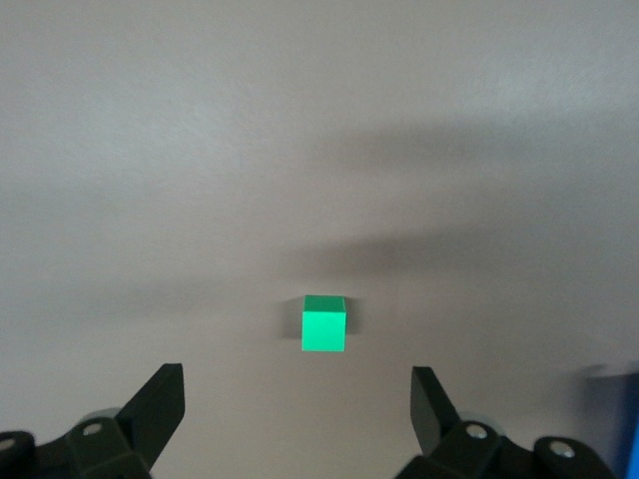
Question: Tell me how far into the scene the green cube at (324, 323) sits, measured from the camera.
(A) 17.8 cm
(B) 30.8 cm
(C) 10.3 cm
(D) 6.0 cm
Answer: (B) 30.8 cm

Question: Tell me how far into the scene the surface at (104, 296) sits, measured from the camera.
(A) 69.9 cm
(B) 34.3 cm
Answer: (B) 34.3 cm

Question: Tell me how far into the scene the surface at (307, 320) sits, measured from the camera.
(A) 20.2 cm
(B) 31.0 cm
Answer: (B) 31.0 cm

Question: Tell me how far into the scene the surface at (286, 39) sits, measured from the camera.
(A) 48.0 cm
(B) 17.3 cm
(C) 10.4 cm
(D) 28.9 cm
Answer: (D) 28.9 cm

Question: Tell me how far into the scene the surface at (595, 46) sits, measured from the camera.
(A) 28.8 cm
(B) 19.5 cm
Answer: (A) 28.8 cm

